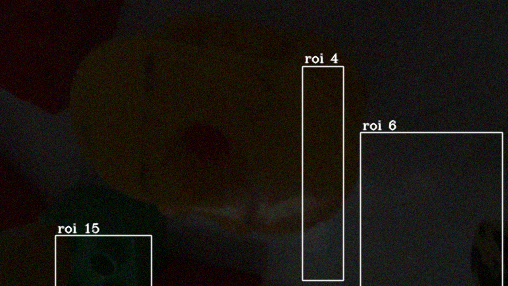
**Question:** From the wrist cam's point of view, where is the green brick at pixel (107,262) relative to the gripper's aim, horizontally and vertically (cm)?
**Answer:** 4.6 cm to the left and 3.0 cm down, roughly.

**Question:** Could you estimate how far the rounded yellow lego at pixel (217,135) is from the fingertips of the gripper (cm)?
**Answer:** I estimate 2.7 cm.

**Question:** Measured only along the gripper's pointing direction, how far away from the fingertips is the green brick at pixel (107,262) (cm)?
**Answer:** Around 2.1 cm to go.

